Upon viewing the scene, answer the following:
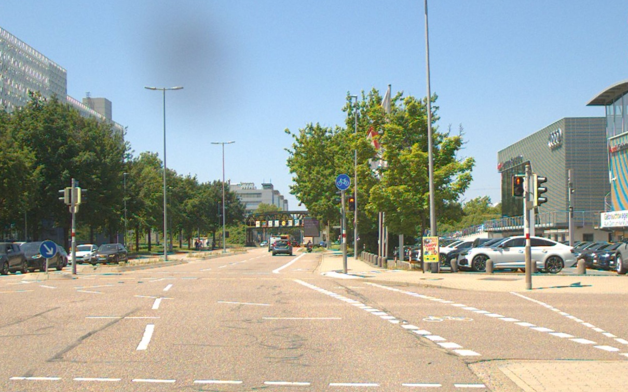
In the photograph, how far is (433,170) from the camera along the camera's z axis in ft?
99.0

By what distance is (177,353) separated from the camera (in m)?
10.5

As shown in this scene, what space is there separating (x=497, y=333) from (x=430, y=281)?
12.6 meters

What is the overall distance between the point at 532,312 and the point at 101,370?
9030 mm

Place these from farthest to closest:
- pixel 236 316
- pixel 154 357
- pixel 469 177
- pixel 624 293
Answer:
1. pixel 469 177
2. pixel 624 293
3. pixel 236 316
4. pixel 154 357

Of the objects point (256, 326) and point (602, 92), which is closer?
point (256, 326)

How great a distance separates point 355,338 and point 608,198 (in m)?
68.0

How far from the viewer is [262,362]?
9.77 metres

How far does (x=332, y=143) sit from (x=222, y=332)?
5409cm

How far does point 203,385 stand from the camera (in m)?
8.30

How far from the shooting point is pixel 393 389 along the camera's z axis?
26.3 feet

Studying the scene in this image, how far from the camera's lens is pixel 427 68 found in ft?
99.5

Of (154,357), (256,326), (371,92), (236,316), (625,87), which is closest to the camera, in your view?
(154,357)

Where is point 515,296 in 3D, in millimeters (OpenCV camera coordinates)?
(4817, 2283, 19843)

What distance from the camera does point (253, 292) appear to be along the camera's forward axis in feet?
71.8

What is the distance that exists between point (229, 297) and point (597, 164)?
61.9m

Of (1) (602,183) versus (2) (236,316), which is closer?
(2) (236,316)

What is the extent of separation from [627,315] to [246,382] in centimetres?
909

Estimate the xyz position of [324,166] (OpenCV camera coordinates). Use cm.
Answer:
(80, -216, 6543)

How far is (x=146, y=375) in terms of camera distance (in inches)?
347

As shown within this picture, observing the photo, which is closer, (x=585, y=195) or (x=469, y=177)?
(x=469, y=177)

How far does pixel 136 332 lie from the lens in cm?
1275

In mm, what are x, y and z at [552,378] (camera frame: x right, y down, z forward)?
(2464, 1795, 8526)
